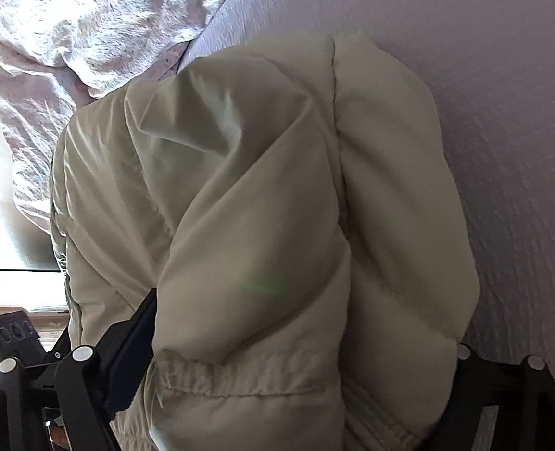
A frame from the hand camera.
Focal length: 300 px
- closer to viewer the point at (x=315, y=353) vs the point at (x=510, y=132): the point at (x=315, y=353)
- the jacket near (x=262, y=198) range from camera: 7 centimeters
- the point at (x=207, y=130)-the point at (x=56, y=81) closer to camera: the point at (x=207, y=130)
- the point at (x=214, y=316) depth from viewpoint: 7 centimeters
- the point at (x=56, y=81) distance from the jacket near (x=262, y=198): 46 centimeters
